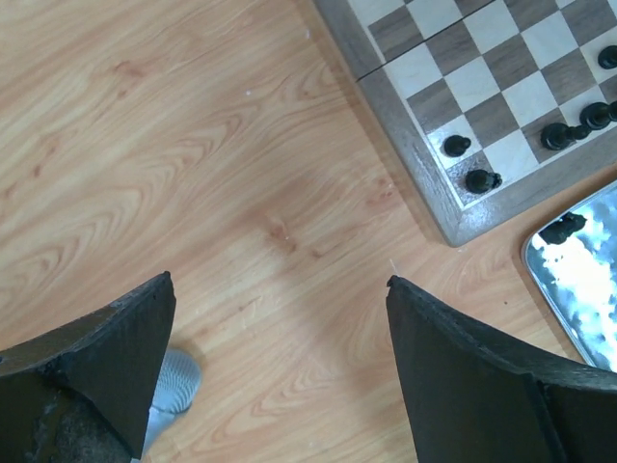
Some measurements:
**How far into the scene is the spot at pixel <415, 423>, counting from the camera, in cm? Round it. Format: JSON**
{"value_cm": 12}

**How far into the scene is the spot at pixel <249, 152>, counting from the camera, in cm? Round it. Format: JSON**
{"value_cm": 33}

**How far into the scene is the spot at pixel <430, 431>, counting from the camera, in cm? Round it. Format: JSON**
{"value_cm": 11}

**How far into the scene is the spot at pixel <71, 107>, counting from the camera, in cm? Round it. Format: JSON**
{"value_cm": 33}

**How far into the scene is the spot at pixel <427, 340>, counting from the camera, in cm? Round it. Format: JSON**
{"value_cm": 11}

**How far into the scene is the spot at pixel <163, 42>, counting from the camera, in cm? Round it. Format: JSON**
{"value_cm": 33}

